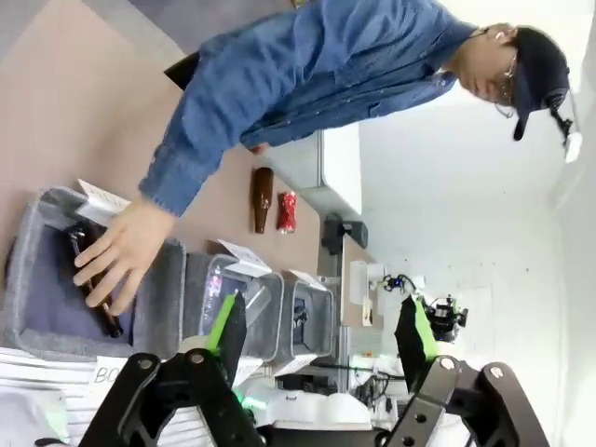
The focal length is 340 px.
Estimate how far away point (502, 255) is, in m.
3.063
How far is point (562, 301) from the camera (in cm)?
261.8
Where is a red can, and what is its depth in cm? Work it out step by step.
Position in the image: (286, 219)
Edges: (286, 233), (287, 192)
Apparent span = sqrt((287 - 286)^2 + (233 - 192)^2) = 41 px
Real span ≈ 13.2 cm
Depth = focal length * real span / apparent span = 340 * 13.2 / 41 = 109.5 cm
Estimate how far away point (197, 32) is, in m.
1.982
